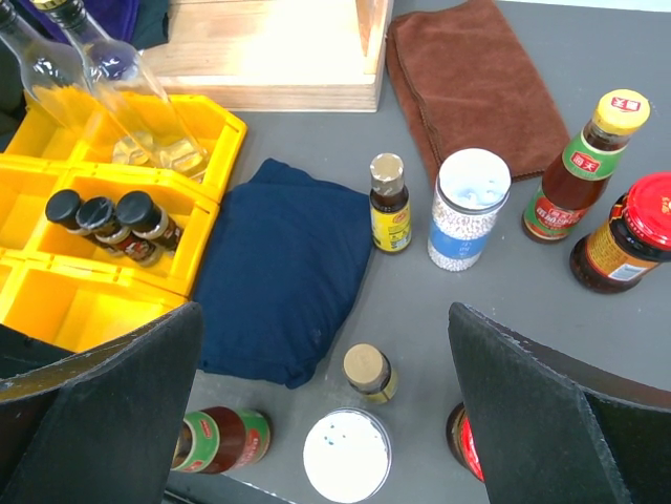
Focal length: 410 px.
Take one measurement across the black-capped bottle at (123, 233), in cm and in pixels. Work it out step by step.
True span ≈ 10.5 cm
Endpoints: (83, 204), (158, 258)
Span in the image = sqrt((158 - 83)^2 + (258 - 204)^2) = 92 px
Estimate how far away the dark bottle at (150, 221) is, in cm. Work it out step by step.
True span ≈ 7.9 cm
Endpoints: (122, 199), (178, 243)
Span in the image = sqrt((178 - 122)^2 + (243 - 199)^2) = 71 px
Distance from the camera = focal length * true span / span in the image = 410 * 7.9 / 71 = 45.6 cm
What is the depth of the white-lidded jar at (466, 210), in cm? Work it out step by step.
True span ≈ 5.7 cm
Endpoints: (435, 195), (494, 223)
Span in the image = sqrt((494 - 435)^2 + (223 - 195)^2) = 65 px
Distance from the camera = focal length * true span / span in the image = 410 * 5.7 / 65 = 36.0 cm
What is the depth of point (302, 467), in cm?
40.7
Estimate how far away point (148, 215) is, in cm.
42.3
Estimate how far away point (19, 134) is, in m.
0.59
